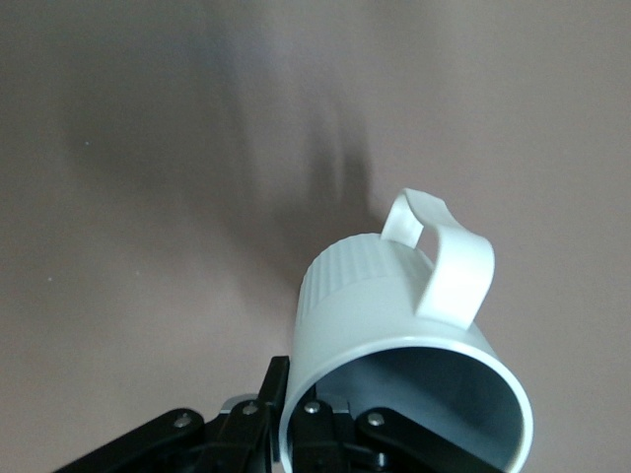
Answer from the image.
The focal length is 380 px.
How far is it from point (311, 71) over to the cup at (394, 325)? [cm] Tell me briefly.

The Euclidean distance from point (311, 71) to the cup at (394, 325) measures 17.8 cm.

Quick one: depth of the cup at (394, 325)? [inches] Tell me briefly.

The camera sees the cup at (394, 325) at a depth of 4.8 in.

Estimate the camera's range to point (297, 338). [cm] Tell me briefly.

In this image, the depth of point (297, 338) is roughly 15.3 cm.

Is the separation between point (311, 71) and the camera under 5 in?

No

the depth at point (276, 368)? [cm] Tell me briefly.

Along the camera's viewing axis, point (276, 368) is 14.9 cm out.

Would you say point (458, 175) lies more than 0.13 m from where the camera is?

Yes

